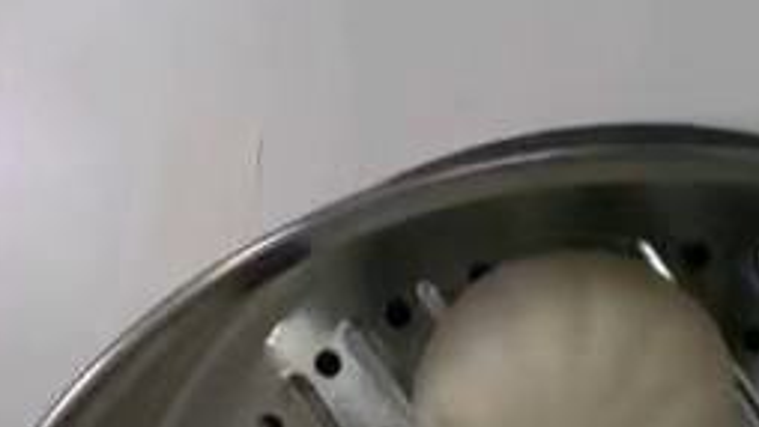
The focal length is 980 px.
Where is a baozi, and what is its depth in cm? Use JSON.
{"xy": [572, 404], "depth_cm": 20.4}
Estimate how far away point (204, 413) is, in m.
0.249
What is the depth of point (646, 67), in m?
0.378
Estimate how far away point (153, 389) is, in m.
0.210
